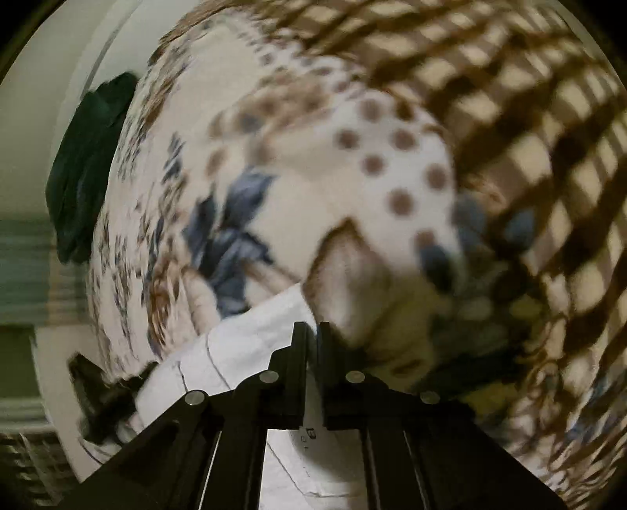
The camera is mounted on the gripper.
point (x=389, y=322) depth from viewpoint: 9.6 centimeters
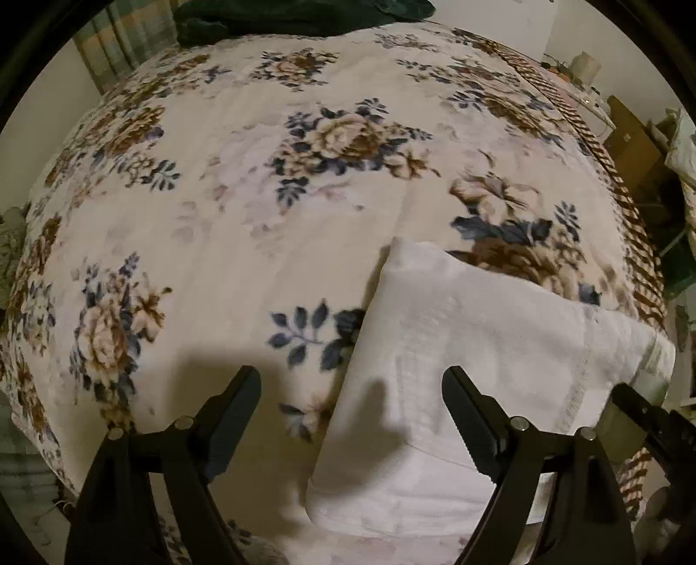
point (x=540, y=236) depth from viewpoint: 25.1 centimeters
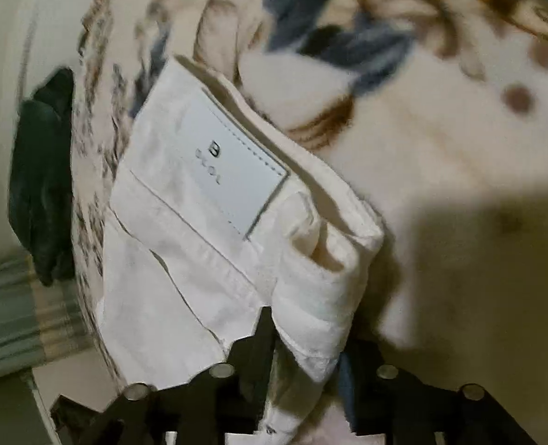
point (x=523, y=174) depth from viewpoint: 5.6 centimeters
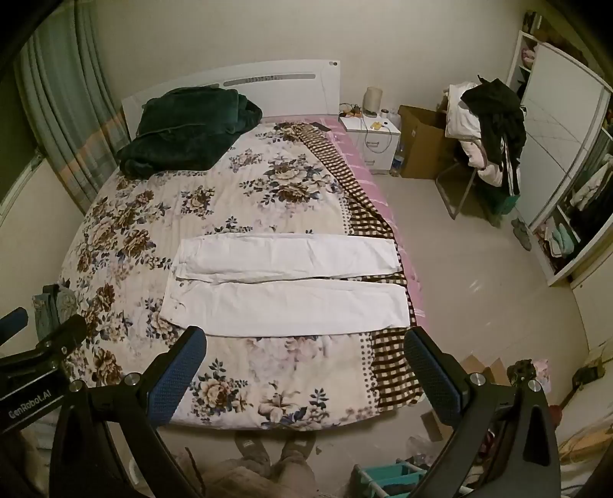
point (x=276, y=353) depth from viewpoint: 64.6 centimeters
